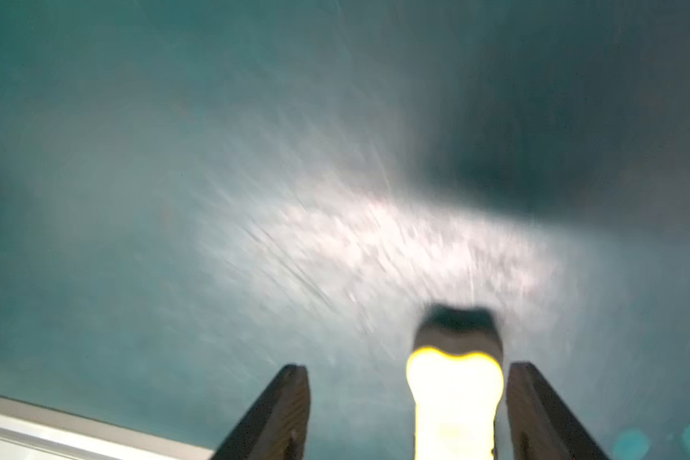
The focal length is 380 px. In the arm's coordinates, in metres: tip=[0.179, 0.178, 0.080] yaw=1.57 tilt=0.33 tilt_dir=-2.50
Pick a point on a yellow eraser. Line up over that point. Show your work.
Yellow eraser: pixel (454, 430)
Spot straight below the gripper: (439, 269)
Offset right in the picture ≈ 0.010 m
Offset up in the picture ≈ -0.055 m
Picture right, in the arm's axes = (cos(yaw), sin(yaw)) = (cos(1.57), sin(1.57)) = (0.001, 1.000)
Picture up, in the arm's axes = (-sin(yaw), cos(yaw)) = (-1.000, 0.001)
Move = offset right · picture right + offset up · picture up = 0.010 · (0.001, 1.000) + (-0.055) · (-1.000, 0.001) = (0.055, 0.010) m
Target = tip + move = (0.179, 0.178) + (0.055, 0.010) = (0.234, 0.188) m
Distance to move = √(0.055² + 0.010²) = 0.056 m
Already lined up (within 0.02 m)? 0.056 ≥ 0.02, so no
